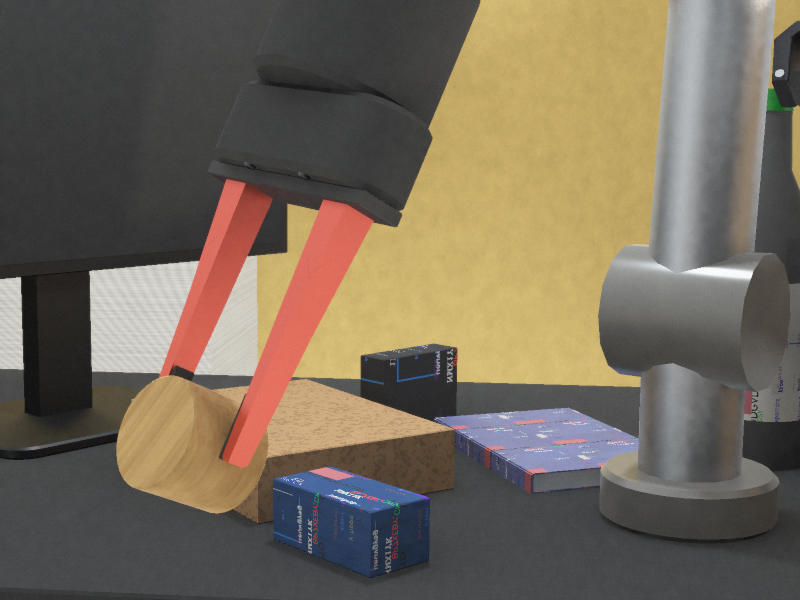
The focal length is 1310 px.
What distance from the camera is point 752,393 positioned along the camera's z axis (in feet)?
3.398

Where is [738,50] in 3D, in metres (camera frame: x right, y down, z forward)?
(0.221, -0.163, 0.854)

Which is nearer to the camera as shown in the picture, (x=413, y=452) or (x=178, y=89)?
(x=413, y=452)

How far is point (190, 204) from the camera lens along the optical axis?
124.8 centimetres

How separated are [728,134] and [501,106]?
3.795m

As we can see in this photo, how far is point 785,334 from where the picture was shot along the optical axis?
0.901 meters

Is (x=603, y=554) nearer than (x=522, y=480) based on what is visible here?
Yes

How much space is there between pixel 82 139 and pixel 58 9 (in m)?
0.113

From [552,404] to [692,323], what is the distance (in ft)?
1.447

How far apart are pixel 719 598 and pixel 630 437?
1.077ft

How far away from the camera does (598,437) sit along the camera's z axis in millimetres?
1082

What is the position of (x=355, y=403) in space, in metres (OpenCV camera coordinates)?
(-0.036, 0.084, 1.058)

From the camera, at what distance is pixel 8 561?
811 millimetres

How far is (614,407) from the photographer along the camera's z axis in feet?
4.163

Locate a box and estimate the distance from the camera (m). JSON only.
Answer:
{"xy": [351, 520], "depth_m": 0.796}

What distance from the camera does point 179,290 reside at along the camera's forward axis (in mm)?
3304

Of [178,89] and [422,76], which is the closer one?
[422,76]

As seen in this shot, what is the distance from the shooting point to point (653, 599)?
758 mm
